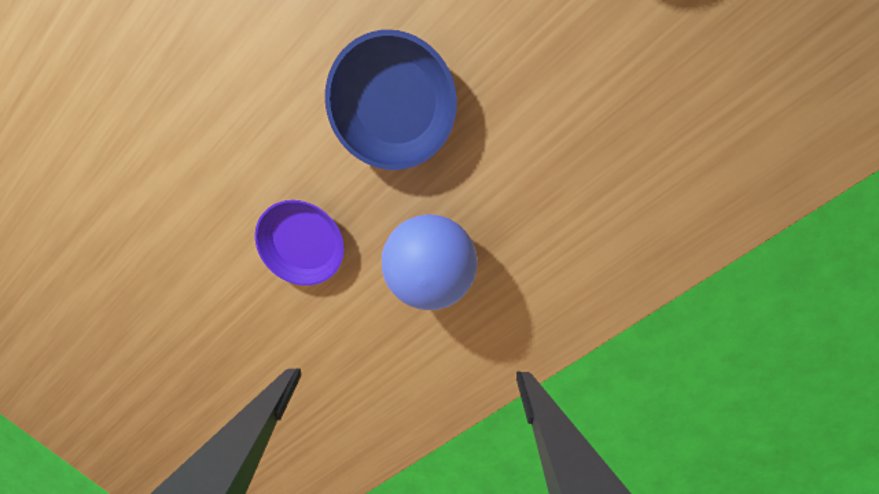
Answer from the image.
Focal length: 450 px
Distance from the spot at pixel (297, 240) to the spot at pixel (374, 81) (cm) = 14
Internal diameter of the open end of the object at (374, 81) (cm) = 8
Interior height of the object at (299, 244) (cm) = 1
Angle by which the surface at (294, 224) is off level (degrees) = 0
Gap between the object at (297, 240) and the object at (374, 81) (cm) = 5
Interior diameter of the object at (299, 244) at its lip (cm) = 7
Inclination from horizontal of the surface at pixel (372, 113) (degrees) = 0
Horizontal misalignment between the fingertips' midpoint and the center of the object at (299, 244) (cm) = 11
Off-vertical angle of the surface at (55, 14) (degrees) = 90
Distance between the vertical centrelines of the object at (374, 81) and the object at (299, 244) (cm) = 13
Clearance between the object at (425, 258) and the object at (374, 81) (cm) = 3
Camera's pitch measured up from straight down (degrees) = 22
